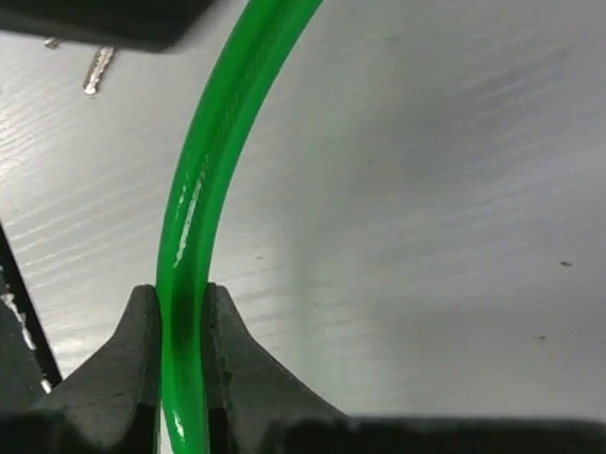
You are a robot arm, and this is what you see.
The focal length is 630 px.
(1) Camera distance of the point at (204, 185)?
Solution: approximately 4.9 in
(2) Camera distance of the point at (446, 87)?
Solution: approximately 6.6 in
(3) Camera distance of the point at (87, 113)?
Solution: approximately 7.8 in
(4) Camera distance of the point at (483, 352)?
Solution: approximately 7.0 in
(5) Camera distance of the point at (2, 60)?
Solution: approximately 8.0 in
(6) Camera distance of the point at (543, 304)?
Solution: approximately 6.8 in
